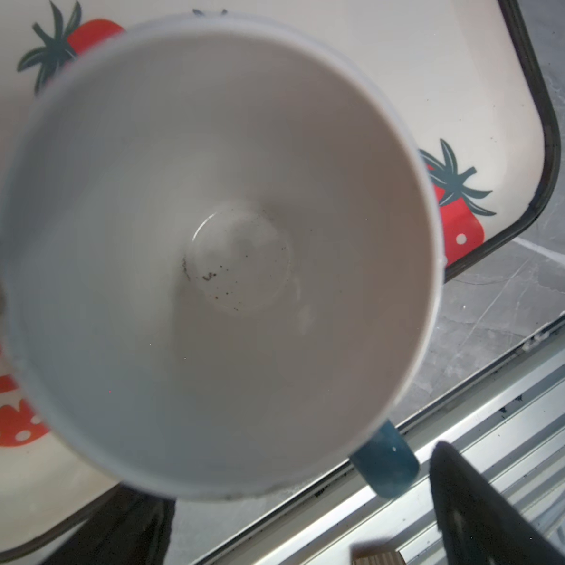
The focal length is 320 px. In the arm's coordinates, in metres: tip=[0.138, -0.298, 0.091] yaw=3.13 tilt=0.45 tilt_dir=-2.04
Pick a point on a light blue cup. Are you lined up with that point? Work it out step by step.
Light blue cup: pixel (216, 247)
Spot straight below the gripper: (273, 373)
Error right in the image ≈ -0.027 m
Error up in the image ≈ 0.062 m
Image right, in the arm's axes = (cos(yaw), sin(yaw)) = (cos(3.13), sin(3.13)) = (-1.000, 0.012)
Image up, in the arm's axes = (-sin(yaw), cos(yaw)) = (-0.012, -1.000)
Move = error right · image right + error up · image up = -0.027 · (-1.000, 0.012) + 0.062 · (-0.012, -1.000) = (0.026, -0.062) m
Target = tip + move = (0.138, -0.298) + (0.026, -0.062) = (0.164, -0.360) m
Length of the move = √(0.026² + (-0.062)²) = 0.067 m
Lined up (within 0.02 m)? 0.067 ≥ 0.02, so no
